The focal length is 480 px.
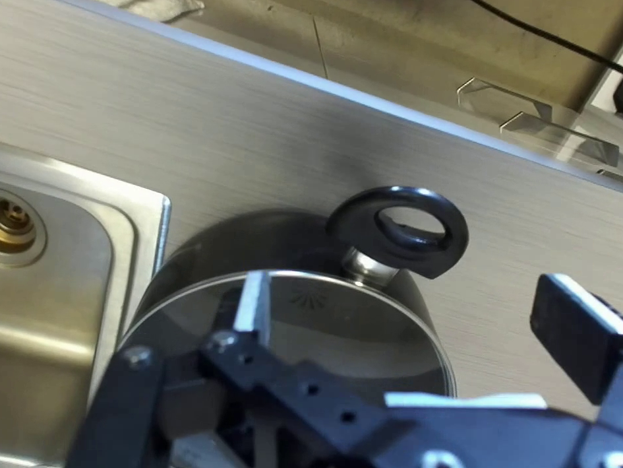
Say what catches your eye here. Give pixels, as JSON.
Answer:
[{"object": "lid", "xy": [347, 338]}]

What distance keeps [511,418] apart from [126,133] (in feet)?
1.128

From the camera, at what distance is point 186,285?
32.8cm

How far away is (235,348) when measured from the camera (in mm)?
112

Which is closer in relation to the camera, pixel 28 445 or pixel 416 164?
pixel 416 164

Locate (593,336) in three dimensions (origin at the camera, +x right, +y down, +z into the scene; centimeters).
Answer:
(7.5, 2.7, 13.0)

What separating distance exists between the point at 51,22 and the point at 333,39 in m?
0.908

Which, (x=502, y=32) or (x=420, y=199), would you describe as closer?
(x=420, y=199)

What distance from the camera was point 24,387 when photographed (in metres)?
0.673

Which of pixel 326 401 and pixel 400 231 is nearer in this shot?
pixel 326 401

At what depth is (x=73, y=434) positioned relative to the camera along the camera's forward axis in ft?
2.112

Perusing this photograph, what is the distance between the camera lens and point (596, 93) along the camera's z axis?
1.159m

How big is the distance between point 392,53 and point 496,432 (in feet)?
4.013

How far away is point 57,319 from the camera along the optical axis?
0.718m

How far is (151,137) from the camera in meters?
0.367

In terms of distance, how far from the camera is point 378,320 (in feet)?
1.053

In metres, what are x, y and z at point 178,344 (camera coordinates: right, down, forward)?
(-0.097, 0.081, 0.351)

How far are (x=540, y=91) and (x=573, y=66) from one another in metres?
0.094
